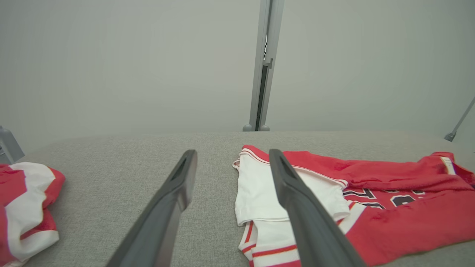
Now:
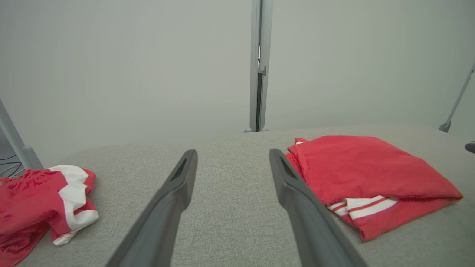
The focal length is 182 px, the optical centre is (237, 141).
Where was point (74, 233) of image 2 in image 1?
[24, 260]
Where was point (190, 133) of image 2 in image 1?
[184, 125]
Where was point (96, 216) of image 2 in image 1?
[55, 238]
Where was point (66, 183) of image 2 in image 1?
[24, 189]
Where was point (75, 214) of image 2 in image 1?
[23, 239]
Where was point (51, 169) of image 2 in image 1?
[12, 167]
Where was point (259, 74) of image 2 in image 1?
[264, 66]
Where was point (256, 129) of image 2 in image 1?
[256, 126]
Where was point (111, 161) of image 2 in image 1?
[87, 158]
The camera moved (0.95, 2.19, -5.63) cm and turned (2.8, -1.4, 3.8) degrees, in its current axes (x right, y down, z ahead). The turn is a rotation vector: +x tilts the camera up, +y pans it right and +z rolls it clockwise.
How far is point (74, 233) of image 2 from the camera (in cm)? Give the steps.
In image 1: (24, 260)
Lens distortion: too large to triangulate
Depth ≈ 20.9 cm
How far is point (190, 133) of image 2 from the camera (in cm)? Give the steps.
In image 1: (184, 125)
Lens distortion: small
Corrected for the turn = (184, 125) rotated by (-2.8, 1.4, -3.8) degrees = (188, 137)
Parallax in y = 137 - 133 = 4 px, too small to triangulate
Depth ≈ 81.3 cm
